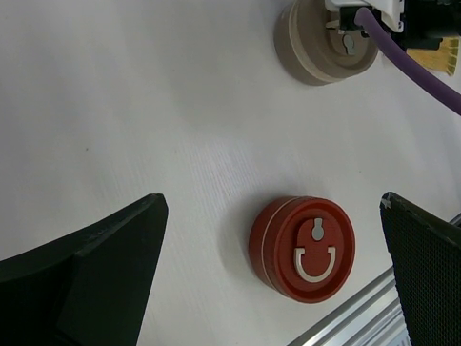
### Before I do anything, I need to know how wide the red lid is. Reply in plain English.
Looks like 12.4 centimetres.

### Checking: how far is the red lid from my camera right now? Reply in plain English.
Approximately 40.3 centimetres.

